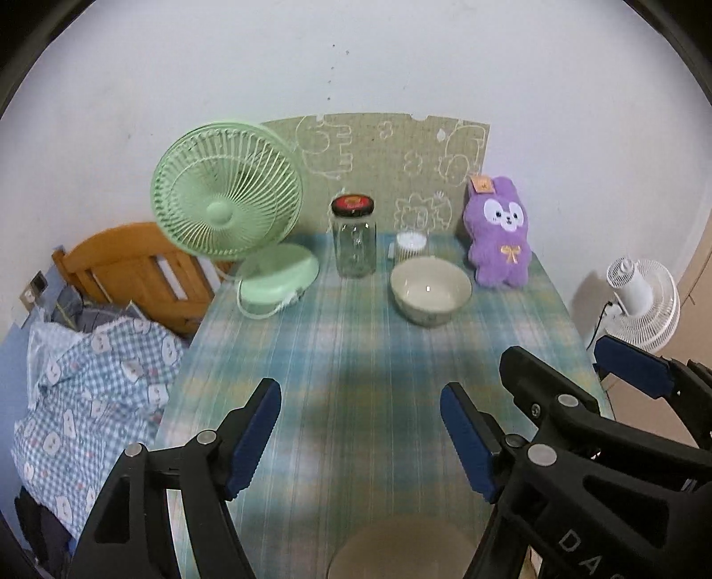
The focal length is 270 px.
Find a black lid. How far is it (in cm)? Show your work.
Location: (353, 206)
Edges: (330, 205), (374, 205)
Span in the image = 374 - 330 = 44 px
Real span ≈ 7.2 cm
Depth = focal length * real span / span in the image = 270 * 7.2 / 44 = 44.2 cm
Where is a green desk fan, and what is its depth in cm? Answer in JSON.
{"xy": [229, 195], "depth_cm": 28.7}
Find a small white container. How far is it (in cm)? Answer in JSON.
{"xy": [411, 245], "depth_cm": 46.3}
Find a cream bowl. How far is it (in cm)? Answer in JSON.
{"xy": [431, 290], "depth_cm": 44.3}
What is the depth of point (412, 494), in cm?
25.9
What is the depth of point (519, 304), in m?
0.453
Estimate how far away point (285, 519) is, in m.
0.239
